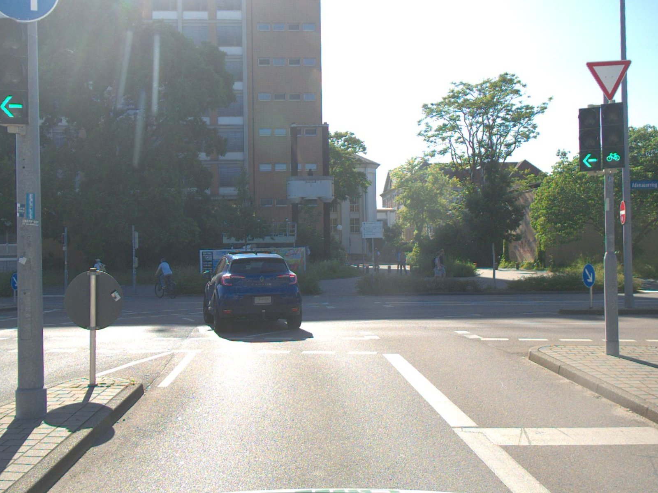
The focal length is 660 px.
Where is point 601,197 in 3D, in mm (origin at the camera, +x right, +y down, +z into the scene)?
(14586, -2504, 35897)

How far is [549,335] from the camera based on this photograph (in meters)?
11.8

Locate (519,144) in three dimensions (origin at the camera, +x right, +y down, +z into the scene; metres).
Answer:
(16.88, -8.59, 59.24)

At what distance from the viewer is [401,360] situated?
930 centimetres

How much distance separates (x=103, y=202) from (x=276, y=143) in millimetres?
31352

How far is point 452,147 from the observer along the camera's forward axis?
64666 millimetres

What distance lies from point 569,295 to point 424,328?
54.1 feet

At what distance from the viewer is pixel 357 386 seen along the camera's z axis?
24.7ft

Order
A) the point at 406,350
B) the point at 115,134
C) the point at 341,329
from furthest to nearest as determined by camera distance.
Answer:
the point at 115,134, the point at 341,329, the point at 406,350

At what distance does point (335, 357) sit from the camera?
9607 millimetres

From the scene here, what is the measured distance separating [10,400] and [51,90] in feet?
123

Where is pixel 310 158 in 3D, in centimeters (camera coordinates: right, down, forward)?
(-200, -901, 7157)

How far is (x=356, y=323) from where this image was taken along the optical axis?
14.8m

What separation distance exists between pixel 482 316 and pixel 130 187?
32.7 m

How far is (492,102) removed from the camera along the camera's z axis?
57383 mm

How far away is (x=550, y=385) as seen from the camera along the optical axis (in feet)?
24.8

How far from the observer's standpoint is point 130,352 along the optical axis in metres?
10.4

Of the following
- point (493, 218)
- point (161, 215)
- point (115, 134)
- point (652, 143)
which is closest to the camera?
point (493, 218)

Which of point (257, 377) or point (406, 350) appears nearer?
point (257, 377)

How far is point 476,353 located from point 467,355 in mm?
194

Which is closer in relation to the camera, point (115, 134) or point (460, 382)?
point (460, 382)

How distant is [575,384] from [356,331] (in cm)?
575

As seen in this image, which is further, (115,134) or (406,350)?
(115,134)
